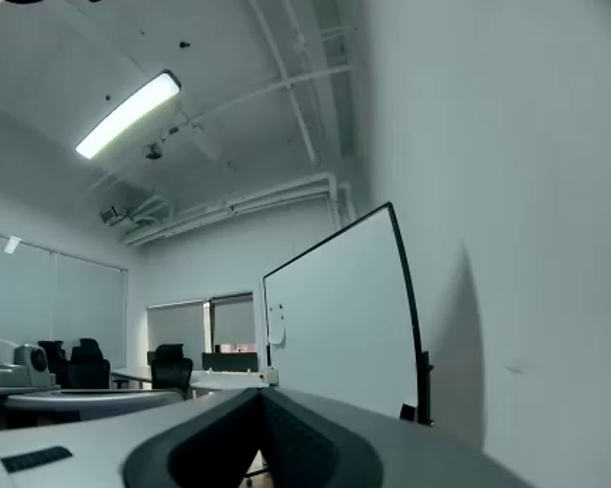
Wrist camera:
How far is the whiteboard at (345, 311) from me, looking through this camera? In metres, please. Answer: Somewhere near 0.941 m.
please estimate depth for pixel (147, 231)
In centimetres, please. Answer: It's about 252.9 cm away.
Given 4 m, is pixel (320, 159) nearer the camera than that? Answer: Yes.
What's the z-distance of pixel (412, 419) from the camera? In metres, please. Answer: Approximately 0.581 m.
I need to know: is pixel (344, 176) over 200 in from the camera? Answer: No.
